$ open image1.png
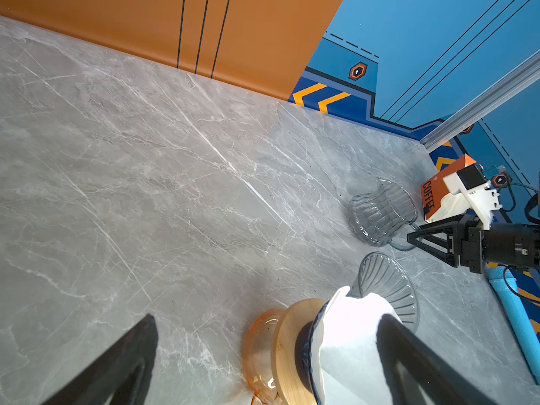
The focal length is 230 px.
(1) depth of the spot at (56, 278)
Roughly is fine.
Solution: About 25 cm
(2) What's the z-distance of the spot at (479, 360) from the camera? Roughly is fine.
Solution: About 46 cm
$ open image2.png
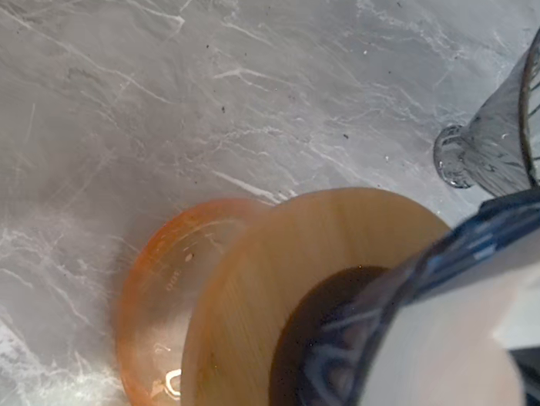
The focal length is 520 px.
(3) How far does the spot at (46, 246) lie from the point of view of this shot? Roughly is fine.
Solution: About 20 cm
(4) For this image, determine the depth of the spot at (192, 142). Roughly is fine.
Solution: About 23 cm
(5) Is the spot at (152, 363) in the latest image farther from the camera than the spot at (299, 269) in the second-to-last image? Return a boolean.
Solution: False
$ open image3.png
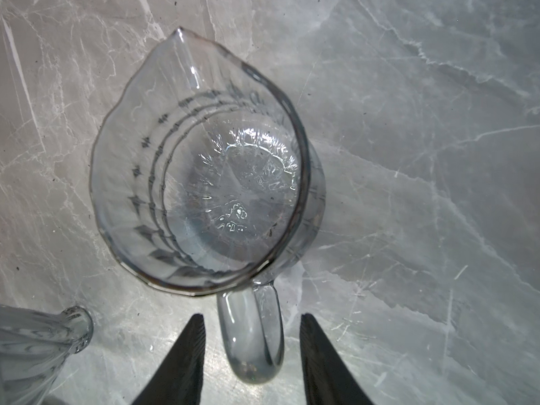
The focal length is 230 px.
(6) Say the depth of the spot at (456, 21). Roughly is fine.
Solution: About 17 cm
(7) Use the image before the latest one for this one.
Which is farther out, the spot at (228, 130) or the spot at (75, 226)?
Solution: The spot at (228, 130)
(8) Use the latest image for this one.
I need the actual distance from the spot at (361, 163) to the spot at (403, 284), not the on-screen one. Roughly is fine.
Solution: About 8 cm
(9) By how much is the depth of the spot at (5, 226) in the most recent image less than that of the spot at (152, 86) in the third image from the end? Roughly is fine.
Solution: 23 cm
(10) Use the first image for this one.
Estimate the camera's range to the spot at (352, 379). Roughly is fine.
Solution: About 21 cm
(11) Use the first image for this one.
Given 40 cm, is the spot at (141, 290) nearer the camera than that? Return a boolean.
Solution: True
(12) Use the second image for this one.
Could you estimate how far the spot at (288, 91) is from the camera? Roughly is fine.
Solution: About 26 cm
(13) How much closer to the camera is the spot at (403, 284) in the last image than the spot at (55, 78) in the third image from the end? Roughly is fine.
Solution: 18 cm
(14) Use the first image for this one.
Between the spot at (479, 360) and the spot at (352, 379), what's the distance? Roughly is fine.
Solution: About 45 cm
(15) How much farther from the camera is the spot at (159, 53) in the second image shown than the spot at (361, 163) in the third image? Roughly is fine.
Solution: 6 cm
